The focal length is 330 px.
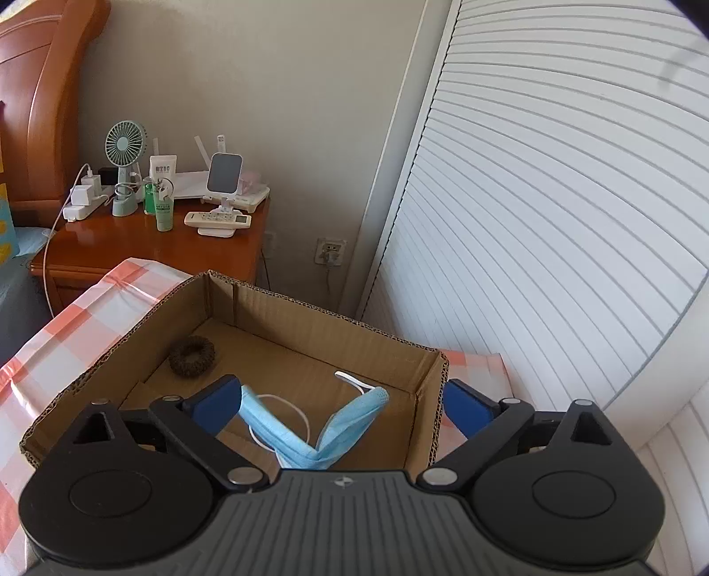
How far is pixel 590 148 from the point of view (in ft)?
0.837

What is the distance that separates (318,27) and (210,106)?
12.75 inches

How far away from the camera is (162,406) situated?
87 mm

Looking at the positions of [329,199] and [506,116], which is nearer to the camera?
[506,116]

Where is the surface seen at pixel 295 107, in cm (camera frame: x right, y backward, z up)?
(-11.9, -69.6, 47.4)

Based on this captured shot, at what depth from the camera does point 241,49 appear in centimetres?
57.7

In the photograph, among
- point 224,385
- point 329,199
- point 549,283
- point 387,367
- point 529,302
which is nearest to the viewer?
point 224,385

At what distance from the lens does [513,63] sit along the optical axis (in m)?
0.364

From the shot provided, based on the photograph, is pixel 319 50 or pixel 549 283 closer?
pixel 549 283

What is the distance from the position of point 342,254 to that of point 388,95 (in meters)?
0.480

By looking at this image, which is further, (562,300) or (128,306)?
(128,306)

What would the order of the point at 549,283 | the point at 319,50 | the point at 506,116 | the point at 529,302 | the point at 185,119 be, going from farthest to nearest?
1. the point at 185,119
2. the point at 319,50
3. the point at 506,116
4. the point at 529,302
5. the point at 549,283

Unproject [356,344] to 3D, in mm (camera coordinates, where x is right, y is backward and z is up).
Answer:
(11, -299, -38)

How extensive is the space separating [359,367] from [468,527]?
270 millimetres

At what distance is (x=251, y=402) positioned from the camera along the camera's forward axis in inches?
8.58

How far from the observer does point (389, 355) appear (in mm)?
295

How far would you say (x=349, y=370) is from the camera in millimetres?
320

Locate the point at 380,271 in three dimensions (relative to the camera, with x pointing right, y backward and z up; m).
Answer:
(0.103, -0.931, 0.089)

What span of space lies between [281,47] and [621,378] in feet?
2.832

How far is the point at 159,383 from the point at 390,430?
0.690 feet

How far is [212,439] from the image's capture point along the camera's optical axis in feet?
0.242

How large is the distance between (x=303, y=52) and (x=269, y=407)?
2.486 ft

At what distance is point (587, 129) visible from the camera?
0.255 meters
